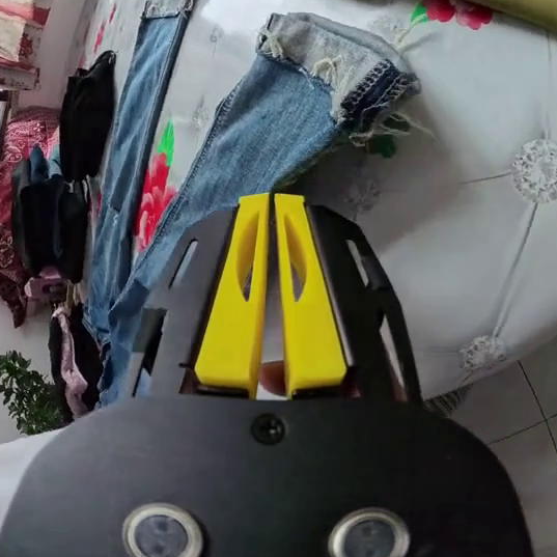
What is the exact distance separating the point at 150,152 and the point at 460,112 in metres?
0.436

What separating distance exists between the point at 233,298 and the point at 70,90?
0.845 m

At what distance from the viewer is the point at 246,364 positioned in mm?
69

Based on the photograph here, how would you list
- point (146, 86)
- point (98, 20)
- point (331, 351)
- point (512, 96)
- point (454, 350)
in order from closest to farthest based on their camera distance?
point (331, 351), point (512, 96), point (454, 350), point (146, 86), point (98, 20)

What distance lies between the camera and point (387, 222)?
182 mm

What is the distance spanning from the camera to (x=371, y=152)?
0.587 ft

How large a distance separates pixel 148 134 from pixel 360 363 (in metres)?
0.469

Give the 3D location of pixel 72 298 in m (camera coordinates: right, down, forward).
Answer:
(-0.888, 0.132, 1.092)

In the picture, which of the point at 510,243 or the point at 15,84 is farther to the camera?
the point at 15,84

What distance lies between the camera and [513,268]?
0.135 metres

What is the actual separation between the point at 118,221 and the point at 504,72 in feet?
1.980

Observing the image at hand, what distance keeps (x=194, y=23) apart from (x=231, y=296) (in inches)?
16.74

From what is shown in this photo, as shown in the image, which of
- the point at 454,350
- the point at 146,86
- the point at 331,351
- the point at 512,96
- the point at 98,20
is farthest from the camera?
the point at 98,20

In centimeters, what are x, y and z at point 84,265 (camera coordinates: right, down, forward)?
(-68.0, -1.5, 89.6)

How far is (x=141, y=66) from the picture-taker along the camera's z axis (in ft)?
1.339

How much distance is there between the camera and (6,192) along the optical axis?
1.091 meters

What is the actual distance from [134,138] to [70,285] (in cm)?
93.7

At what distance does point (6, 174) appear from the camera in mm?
1107

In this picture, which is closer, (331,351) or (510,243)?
(331,351)

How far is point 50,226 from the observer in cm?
76.1

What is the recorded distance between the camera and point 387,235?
184 millimetres

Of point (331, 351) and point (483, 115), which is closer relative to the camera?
point (331, 351)

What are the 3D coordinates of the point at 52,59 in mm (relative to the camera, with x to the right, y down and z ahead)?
(-1351, -1195, 1042)
